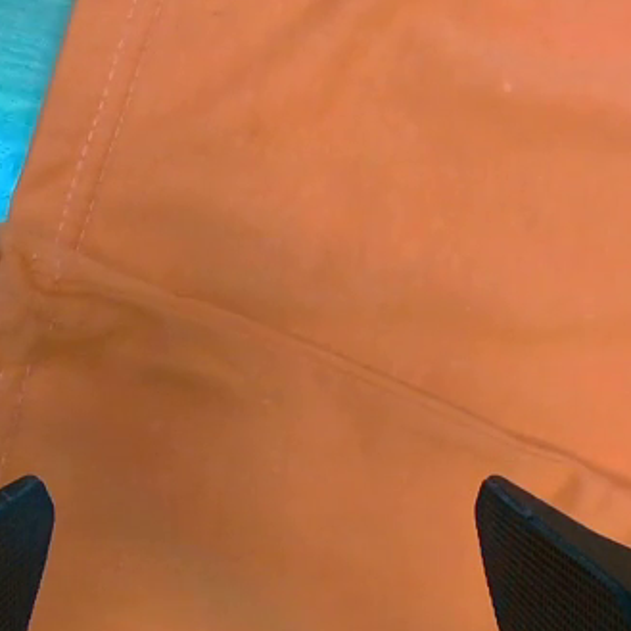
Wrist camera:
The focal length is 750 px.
Prompt: From the wrist camera, does the orange cloth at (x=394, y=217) show up left or right of the gripper?
Response: right

Prompt: What's the approach-axis offset to the orange cloth from the fingertips?
Response: 93 mm

